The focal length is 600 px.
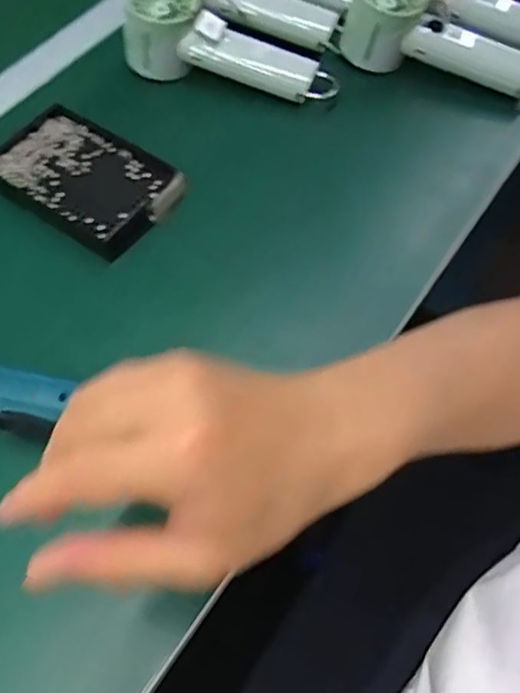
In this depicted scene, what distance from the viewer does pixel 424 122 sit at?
53.4 centimetres

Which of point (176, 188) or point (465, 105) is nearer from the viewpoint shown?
point (176, 188)

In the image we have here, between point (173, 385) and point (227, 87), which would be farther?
point (227, 87)

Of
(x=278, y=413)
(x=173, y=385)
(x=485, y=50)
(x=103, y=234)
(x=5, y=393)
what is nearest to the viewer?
(x=173, y=385)

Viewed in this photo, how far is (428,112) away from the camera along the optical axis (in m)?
0.54

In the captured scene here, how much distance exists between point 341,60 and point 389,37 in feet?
0.16

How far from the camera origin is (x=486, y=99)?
537 mm

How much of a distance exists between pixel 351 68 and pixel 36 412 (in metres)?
0.42

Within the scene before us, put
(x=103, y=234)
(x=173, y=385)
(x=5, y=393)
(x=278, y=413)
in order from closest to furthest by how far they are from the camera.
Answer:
(x=173, y=385)
(x=278, y=413)
(x=5, y=393)
(x=103, y=234)

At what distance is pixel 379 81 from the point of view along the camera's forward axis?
55.7cm

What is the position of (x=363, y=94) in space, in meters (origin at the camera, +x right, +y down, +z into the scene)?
(0.094, -0.230, 0.547)

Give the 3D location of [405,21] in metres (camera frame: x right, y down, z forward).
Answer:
(0.126, -0.283, 0.519)

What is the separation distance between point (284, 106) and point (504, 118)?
198 mm

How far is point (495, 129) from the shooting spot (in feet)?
1.74

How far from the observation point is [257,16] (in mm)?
563

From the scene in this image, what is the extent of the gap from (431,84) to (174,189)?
0.868 ft

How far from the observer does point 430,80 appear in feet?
1.80

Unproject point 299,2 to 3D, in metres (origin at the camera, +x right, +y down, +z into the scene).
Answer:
(0.037, -0.324, 0.563)

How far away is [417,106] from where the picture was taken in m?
0.53

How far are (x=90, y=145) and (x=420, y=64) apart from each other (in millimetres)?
304

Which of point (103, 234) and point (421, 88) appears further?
point (421, 88)

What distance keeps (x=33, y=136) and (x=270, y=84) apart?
8.21 inches

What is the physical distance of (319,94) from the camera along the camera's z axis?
1.720 ft
